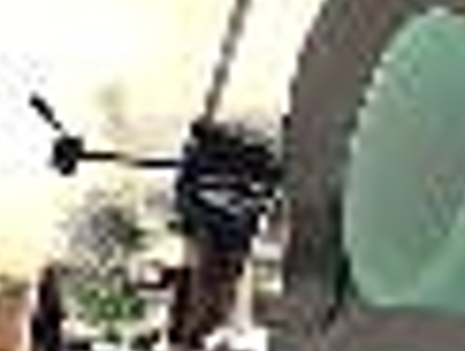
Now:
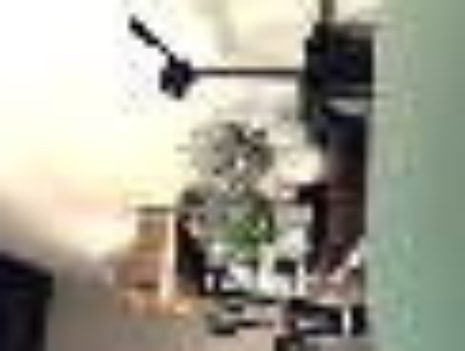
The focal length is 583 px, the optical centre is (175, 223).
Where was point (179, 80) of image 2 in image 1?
[70, 156]
